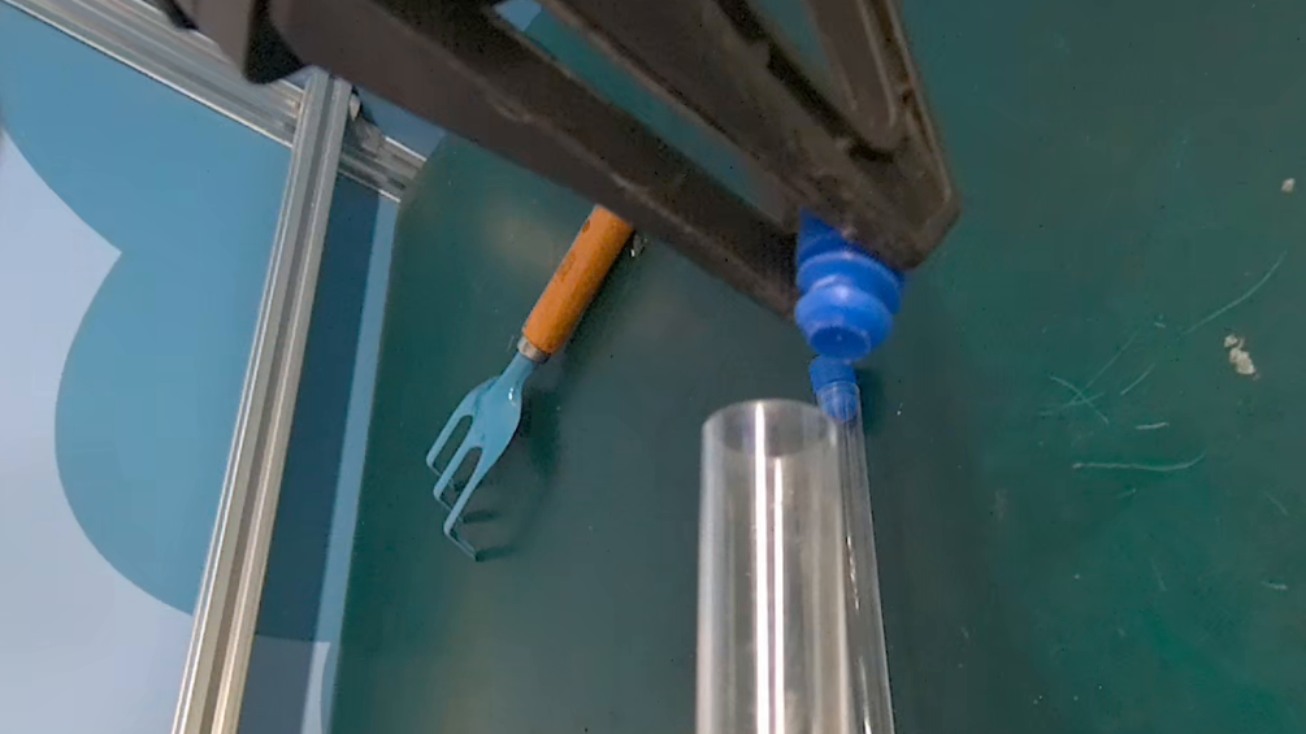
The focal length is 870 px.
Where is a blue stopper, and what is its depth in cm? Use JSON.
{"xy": [844, 285], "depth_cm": 10.6}
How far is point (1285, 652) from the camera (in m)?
0.190
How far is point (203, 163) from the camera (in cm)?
65.6
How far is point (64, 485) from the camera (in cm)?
52.6
